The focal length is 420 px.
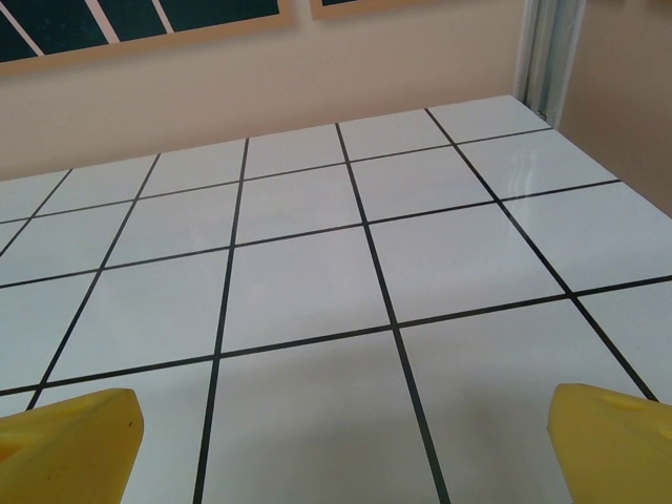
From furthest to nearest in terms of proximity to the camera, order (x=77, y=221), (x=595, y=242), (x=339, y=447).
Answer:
(x=77, y=221) → (x=595, y=242) → (x=339, y=447)

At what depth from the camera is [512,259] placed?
25.7 cm

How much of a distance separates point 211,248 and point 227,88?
8.61 inches

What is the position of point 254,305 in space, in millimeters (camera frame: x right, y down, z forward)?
(-50, 30, 256)

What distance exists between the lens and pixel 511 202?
0.994 feet

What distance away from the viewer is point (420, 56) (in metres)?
0.444

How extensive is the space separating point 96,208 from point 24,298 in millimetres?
116

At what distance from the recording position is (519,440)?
173mm

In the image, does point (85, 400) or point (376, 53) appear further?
point (376, 53)

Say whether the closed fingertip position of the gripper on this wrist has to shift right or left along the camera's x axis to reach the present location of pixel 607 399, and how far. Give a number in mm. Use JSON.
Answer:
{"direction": "right", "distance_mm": 50}

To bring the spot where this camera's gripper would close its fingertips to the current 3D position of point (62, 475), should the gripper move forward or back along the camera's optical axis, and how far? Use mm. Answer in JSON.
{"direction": "back", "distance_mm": 24}

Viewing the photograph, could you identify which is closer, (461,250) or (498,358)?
(498,358)

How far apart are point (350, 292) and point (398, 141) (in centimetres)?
20.9

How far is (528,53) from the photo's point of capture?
1.474 ft

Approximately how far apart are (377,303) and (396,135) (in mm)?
229

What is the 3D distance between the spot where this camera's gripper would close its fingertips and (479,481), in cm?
10.4

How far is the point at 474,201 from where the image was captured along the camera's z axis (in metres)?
0.310

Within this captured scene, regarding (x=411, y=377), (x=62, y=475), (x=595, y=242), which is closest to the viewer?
(x=62, y=475)

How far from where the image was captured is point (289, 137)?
0.446 metres

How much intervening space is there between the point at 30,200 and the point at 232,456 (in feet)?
1.228

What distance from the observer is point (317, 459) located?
0.584 feet

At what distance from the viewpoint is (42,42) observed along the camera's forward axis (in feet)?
1.291

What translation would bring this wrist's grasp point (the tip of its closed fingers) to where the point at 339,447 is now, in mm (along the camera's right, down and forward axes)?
(0, 49, 88)

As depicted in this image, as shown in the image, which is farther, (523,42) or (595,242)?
(523,42)

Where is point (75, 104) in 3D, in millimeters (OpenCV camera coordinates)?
(-273, -159, 430)

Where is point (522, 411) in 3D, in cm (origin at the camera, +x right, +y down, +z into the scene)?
(8.3, 6.9, 18.2)

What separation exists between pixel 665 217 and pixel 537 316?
5.15 inches
